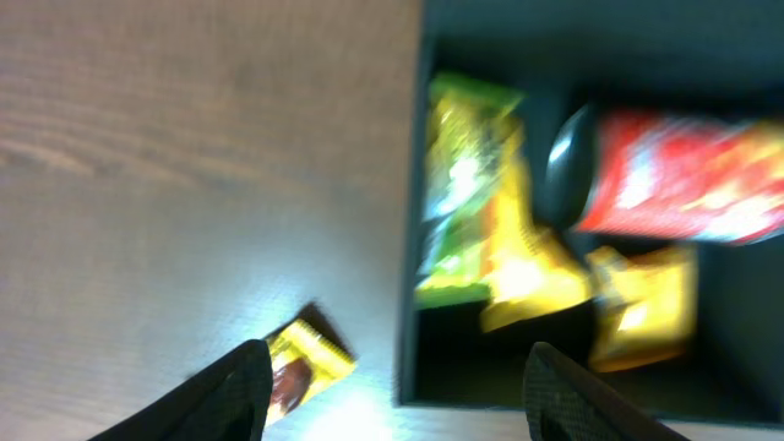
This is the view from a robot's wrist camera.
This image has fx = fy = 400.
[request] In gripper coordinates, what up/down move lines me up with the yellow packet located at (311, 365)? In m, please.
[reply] Down 0.127 metres
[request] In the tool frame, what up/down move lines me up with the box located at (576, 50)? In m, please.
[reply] Up 0.062 metres
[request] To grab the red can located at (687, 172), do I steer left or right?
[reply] Right
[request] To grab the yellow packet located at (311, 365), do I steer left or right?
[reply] Left
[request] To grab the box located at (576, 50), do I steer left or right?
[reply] Right
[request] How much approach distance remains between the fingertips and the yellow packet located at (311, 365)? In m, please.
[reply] 0.121 metres
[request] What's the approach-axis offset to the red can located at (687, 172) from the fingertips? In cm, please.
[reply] 10.4 centimetres
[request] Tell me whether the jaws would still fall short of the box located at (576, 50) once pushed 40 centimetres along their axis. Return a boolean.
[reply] False
